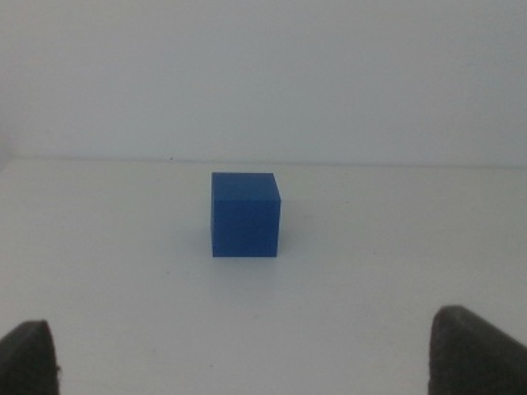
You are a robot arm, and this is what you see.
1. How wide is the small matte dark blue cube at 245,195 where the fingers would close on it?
52 mm
